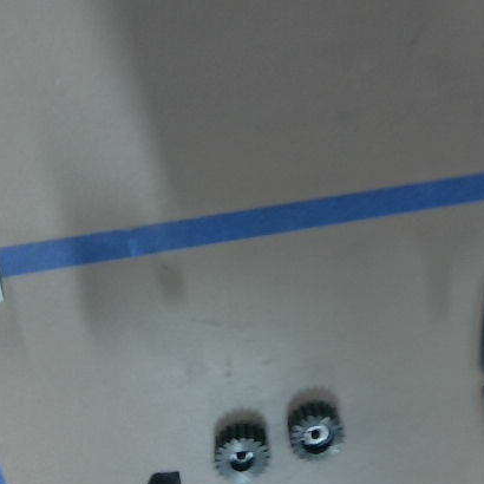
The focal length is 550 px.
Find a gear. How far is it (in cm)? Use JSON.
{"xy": [316, 431], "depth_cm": 21.8}
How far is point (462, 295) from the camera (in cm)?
21.1
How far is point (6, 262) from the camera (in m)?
0.180
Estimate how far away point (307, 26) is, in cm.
16.9
